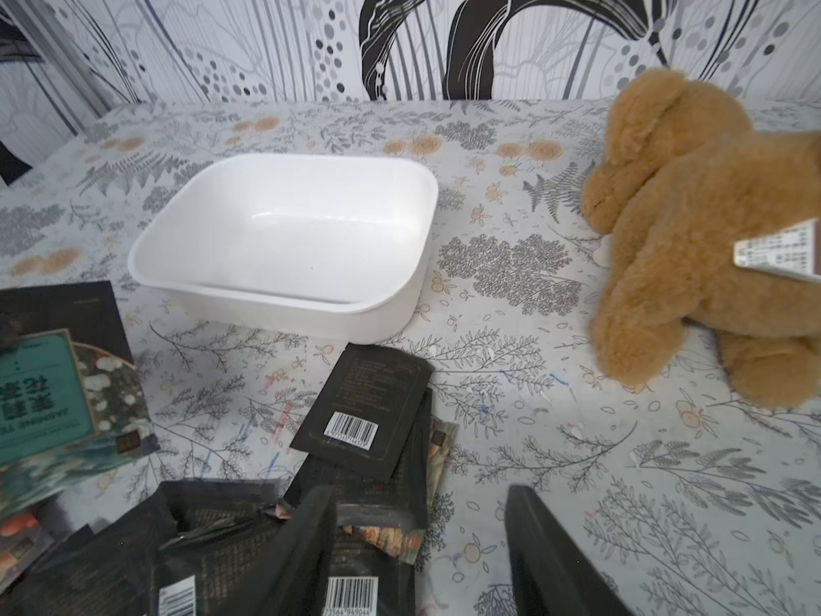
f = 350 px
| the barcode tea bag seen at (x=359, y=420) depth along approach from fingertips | 12 cm. |
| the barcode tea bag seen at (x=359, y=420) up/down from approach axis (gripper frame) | 8 cm down. |
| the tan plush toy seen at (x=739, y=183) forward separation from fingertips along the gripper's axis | 11 cm. |
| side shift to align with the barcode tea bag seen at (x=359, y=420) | 4 cm left. |
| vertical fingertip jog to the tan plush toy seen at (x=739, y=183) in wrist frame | 6 cm up. |
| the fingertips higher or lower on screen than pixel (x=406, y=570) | Higher. |
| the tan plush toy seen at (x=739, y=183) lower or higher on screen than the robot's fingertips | Higher. |
